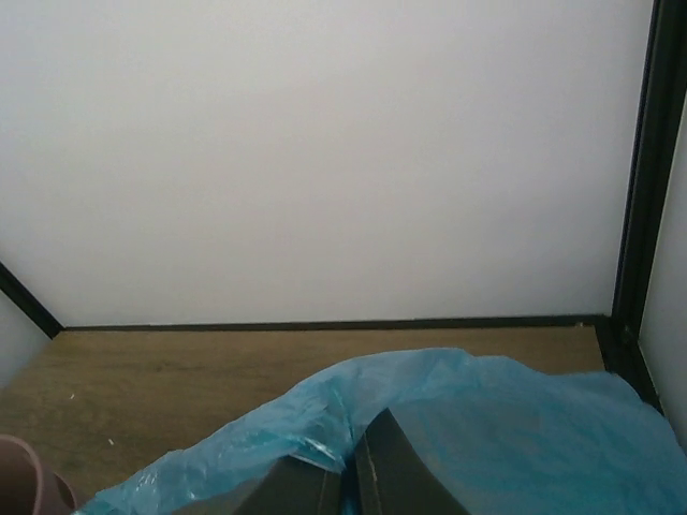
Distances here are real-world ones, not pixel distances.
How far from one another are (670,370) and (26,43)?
0.909 meters

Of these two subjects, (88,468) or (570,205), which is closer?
(570,205)

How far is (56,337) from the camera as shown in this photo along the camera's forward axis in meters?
0.976

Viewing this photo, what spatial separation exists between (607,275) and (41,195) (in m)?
0.931

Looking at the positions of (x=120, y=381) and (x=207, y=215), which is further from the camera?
(x=120, y=381)

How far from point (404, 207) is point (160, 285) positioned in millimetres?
523

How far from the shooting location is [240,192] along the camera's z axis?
2.075 ft

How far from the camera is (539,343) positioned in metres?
0.584

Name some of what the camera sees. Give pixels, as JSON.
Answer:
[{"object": "bag", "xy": [515, 429]}]

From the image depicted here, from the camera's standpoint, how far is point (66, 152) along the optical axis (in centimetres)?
66.6

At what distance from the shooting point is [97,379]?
0.806 m

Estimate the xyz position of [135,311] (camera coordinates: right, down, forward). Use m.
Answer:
(-0.448, 0.118, 0.906)

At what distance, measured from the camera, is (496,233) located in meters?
0.574

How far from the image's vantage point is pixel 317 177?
58.5cm

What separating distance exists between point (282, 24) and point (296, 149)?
152mm

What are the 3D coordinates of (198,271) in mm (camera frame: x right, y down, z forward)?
(-265, 27, 773)

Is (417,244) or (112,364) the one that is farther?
(112,364)

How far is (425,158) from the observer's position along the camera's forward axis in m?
0.530
